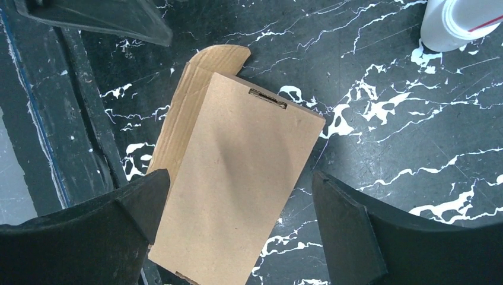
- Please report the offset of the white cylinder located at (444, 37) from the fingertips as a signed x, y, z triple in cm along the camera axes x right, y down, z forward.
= [13.5, -8.9, 1.8]
